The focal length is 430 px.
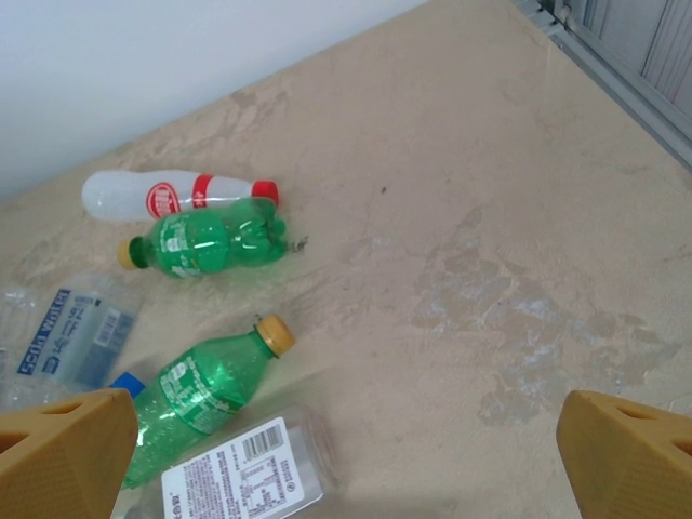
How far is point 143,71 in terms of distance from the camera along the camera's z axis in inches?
20.13

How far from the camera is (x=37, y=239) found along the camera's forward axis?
1.704ft

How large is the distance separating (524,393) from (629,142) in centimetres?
22.9

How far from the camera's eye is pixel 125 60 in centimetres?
49.5

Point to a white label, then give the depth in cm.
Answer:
(233,477), 27.1 cm

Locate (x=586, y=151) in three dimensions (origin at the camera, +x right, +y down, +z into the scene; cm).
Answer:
(20.5, -8.8, 35.6)

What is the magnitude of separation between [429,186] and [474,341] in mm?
148

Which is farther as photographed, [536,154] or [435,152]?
[435,152]

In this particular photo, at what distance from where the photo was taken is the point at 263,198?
374 millimetres

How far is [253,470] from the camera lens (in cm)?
26.9

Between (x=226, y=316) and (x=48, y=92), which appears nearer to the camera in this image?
(x=226, y=316)

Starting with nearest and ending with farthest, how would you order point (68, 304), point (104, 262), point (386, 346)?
1. point (386, 346)
2. point (68, 304)
3. point (104, 262)

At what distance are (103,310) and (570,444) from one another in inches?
15.04

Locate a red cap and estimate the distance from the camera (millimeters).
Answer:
(265, 191), 405 millimeters

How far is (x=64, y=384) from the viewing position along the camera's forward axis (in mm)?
343

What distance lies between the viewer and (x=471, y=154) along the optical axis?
390mm

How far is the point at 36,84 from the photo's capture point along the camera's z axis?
492 millimetres

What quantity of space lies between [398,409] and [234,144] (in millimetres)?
352

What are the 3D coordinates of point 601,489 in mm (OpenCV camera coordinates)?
(48, 44, 79)
